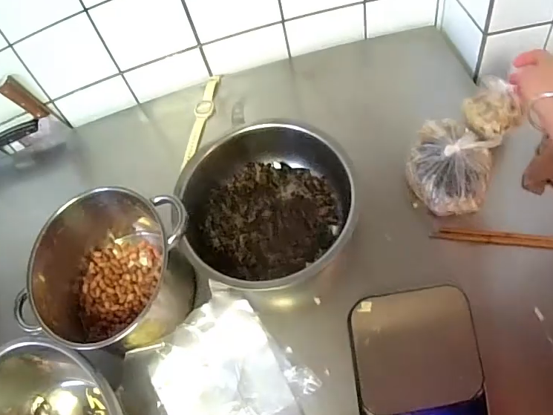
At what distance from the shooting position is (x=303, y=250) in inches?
24.36

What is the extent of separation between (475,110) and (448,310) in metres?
0.294

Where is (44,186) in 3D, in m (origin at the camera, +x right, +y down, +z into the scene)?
(-0.486, -0.040, 0.863)

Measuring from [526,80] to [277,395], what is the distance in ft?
1.573

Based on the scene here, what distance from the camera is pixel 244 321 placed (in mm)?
566

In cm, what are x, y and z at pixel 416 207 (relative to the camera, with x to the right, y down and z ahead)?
(19.9, 0.0, 63.0)

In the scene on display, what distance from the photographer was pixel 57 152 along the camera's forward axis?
0.856 meters

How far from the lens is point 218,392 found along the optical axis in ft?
1.766

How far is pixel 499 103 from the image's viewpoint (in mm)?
570

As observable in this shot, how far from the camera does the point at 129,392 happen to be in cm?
56.0

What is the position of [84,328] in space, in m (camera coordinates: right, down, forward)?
(-0.284, 0.177, 0.611)

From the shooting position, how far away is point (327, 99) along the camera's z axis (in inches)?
32.32

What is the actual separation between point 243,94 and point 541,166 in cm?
54.1

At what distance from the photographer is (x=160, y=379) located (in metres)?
0.554

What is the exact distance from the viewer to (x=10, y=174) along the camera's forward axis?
0.855 meters
